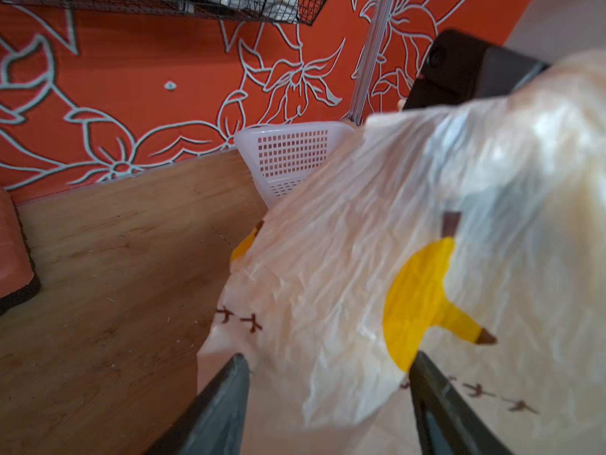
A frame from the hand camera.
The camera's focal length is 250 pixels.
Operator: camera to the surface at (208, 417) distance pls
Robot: Maybe 7.1 cm.
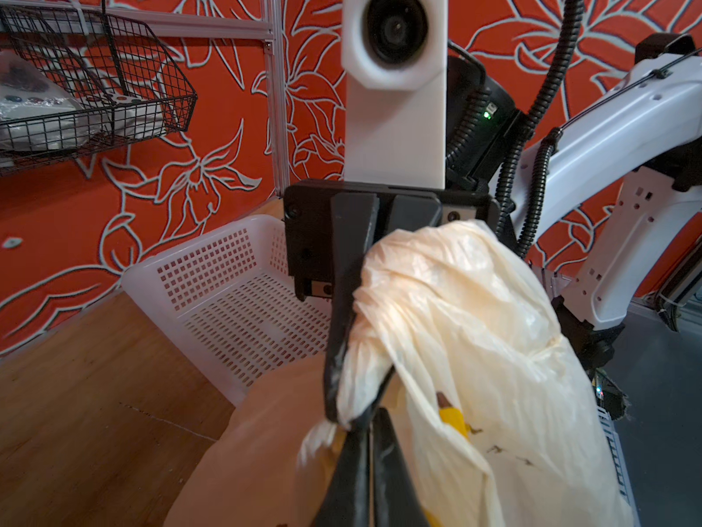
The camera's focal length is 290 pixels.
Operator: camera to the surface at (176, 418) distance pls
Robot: Maybe 40.7 cm.
